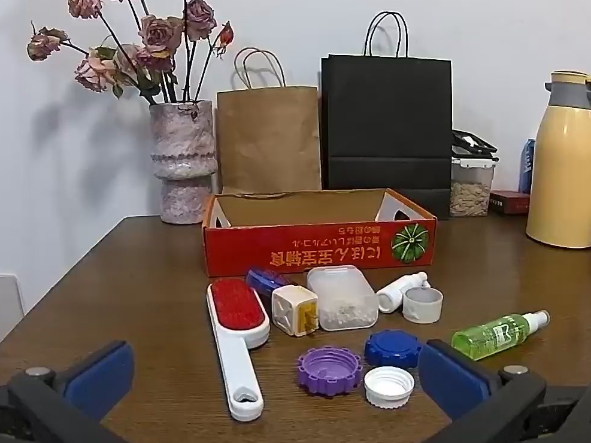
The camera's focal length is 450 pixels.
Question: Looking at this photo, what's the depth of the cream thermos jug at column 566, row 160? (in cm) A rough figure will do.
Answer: 66 cm or so.

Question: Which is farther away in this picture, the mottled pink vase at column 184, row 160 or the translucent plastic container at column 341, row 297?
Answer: The mottled pink vase lies farther out.

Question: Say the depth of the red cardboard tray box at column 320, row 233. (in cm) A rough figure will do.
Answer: That's 61 cm.

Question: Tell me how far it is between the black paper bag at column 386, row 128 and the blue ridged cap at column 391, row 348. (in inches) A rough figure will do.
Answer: I get 22 in.

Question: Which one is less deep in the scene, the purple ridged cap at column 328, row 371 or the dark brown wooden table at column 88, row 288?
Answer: The purple ridged cap, I think.

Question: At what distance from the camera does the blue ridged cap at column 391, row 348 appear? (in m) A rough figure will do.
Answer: 0.40 m or so.

